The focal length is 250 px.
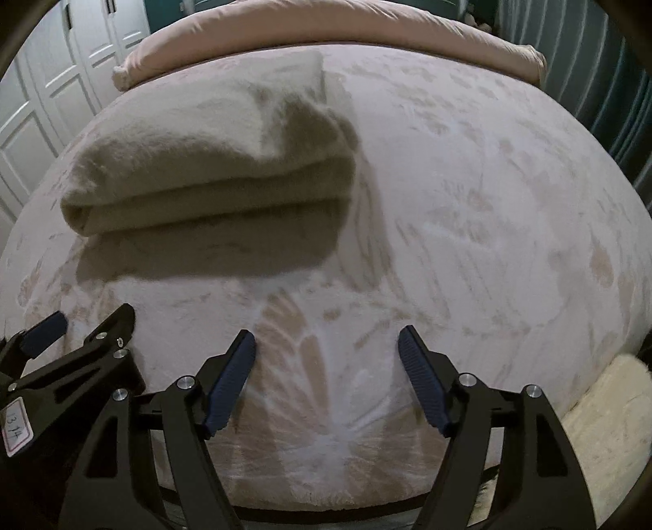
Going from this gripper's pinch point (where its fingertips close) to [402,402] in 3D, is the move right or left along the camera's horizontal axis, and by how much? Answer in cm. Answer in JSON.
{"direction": "right", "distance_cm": 3.6}

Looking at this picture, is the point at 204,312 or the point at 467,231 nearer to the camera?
the point at 204,312

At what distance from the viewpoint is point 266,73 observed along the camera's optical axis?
0.557 ft

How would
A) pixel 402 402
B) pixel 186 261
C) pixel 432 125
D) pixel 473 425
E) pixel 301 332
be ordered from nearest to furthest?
pixel 473 425 → pixel 402 402 → pixel 301 332 → pixel 186 261 → pixel 432 125

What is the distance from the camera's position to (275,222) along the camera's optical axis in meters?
0.162

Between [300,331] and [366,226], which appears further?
[366,226]

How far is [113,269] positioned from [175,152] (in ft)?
0.351

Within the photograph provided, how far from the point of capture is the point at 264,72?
0.567 feet

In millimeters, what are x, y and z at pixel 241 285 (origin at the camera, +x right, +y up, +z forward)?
(-50, -12, 139)

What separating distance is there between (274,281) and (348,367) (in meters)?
0.062

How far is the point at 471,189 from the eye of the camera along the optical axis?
0.596 feet

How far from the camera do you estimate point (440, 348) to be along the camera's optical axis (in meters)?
0.120

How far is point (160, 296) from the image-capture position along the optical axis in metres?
0.135

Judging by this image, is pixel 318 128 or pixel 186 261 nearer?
pixel 318 128

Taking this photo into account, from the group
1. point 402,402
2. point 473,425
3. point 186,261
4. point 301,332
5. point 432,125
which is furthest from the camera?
point 432,125

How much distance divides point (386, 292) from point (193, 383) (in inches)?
4.15

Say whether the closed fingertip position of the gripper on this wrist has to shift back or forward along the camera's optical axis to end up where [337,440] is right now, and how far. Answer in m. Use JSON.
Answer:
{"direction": "back", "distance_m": 0.032}

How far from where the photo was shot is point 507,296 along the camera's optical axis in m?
0.134

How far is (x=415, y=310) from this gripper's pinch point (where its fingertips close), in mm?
49

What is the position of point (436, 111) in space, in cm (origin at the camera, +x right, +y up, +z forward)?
(14.3, 19.9, 25.9)

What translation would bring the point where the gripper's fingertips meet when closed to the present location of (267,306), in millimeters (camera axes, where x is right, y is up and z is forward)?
(-33, 14, 3)

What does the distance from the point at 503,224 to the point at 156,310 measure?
258mm

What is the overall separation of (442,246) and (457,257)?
13 millimetres

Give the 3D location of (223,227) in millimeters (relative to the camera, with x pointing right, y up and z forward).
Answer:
(-71, 26, 162)

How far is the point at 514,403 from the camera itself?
61mm

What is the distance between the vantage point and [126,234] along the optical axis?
16.1 centimetres

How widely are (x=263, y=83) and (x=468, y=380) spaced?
0.754 feet
